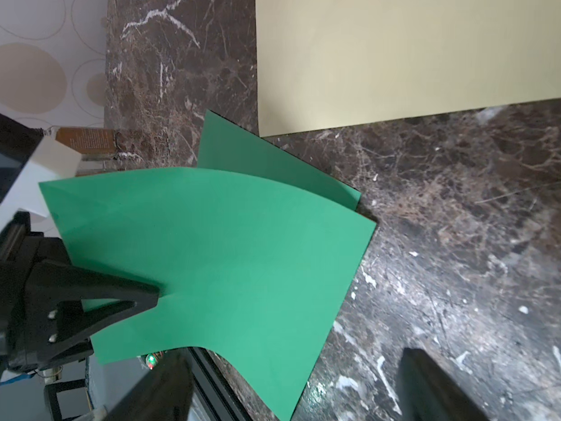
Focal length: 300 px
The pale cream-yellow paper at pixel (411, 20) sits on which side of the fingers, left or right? The answer is right.
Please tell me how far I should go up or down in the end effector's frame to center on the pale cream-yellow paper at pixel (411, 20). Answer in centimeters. The gripper should go 9.2 centimeters up.
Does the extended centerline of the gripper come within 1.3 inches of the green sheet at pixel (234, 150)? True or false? False
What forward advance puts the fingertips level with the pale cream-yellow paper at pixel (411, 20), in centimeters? 11.7 centimeters forward.
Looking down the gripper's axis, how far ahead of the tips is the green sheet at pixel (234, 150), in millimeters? I'd say 197 millimeters.
